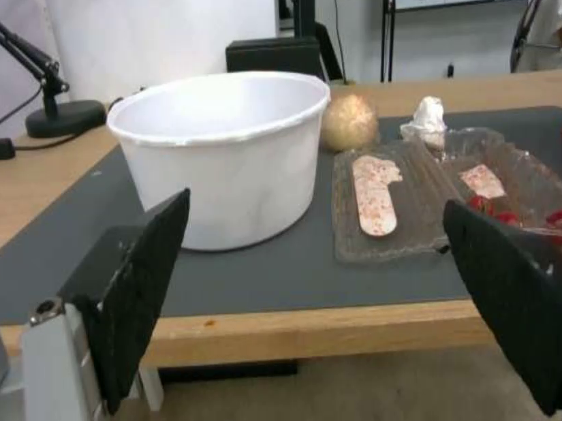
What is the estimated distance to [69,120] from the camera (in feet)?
2.113

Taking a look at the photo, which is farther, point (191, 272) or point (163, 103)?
point (163, 103)

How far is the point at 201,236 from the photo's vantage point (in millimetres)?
301

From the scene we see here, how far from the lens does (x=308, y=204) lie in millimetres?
354

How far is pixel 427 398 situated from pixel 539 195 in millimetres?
922

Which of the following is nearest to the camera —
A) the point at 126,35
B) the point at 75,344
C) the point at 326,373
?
the point at 75,344

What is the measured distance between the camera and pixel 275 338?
24.5 centimetres

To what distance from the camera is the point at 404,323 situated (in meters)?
0.238

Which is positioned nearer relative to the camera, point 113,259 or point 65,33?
point 113,259

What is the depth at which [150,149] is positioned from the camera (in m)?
0.269

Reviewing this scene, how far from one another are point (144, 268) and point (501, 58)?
377.5 cm

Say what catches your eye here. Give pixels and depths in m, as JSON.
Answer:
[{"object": "bowl", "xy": [222, 155], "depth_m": 0.262}]

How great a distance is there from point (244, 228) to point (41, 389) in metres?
0.240

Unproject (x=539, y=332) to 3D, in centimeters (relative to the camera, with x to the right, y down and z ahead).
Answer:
(6.5, 2.3, 8.1)

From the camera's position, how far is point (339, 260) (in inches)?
11.52

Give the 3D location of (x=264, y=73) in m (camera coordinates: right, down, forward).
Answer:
(-0.021, -0.134, 0.434)

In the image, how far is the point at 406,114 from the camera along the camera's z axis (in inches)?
23.47
